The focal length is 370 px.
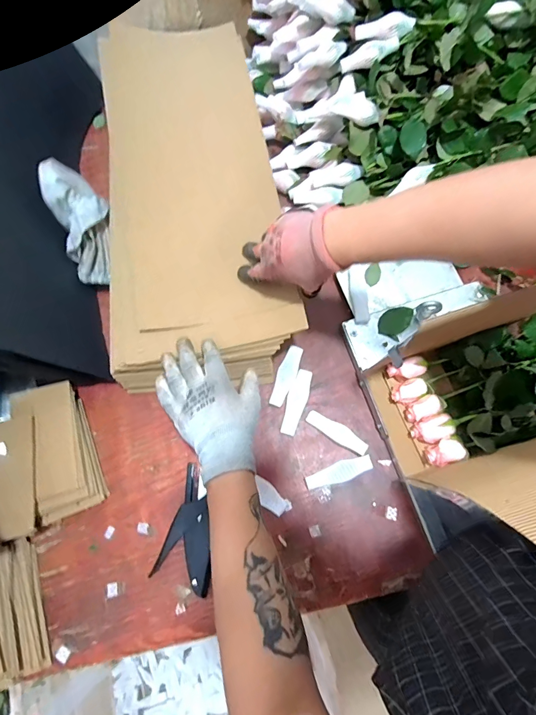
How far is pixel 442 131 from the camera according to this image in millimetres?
549

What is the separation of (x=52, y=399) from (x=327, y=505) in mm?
389

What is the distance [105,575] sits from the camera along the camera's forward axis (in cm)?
48.0

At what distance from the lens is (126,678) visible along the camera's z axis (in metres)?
1.11

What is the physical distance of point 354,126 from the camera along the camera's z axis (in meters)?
0.56

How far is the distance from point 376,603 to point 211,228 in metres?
0.56

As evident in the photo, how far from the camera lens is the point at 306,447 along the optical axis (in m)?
0.51

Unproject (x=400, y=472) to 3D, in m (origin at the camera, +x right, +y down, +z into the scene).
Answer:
(0.177, 0.154, 0.495)

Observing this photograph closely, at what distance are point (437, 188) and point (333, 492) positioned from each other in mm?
379

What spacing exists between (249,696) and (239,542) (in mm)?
107

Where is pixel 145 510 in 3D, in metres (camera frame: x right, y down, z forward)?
(-0.164, 0.204, 0.493)

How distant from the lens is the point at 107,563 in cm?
48.2

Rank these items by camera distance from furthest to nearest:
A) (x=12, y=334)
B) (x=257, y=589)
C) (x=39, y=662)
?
(x=39, y=662) → (x=12, y=334) → (x=257, y=589)

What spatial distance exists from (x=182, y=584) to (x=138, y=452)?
0.580 feet

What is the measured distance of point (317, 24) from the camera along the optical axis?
1.874ft

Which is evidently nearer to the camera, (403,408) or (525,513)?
(525,513)

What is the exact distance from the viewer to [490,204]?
24.9 cm

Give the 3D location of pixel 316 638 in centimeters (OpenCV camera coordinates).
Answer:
(10.9, 63.3, 83.5)

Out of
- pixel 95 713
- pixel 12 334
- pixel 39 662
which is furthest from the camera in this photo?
pixel 95 713

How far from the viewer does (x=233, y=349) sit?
0.47 metres

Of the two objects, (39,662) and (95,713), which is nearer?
(39,662)

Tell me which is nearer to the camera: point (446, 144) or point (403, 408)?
point (403, 408)

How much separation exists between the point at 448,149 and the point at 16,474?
29.71 inches
